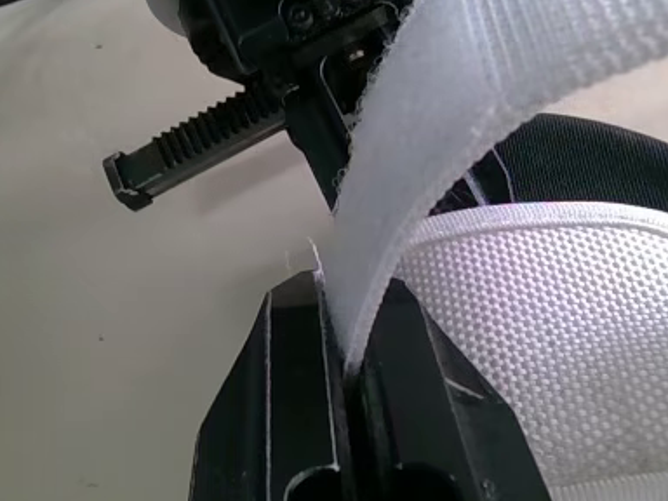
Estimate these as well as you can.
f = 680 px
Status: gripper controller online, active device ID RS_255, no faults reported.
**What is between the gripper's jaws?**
A strap is between the gripper's jaws.

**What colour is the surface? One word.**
Beige

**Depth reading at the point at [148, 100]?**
21.4cm

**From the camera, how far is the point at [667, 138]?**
17.4cm

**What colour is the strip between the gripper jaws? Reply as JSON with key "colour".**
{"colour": "white"}

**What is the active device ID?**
The active device ID is RS_255.

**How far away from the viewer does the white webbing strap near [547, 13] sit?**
6.1cm

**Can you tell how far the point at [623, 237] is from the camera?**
10.6cm

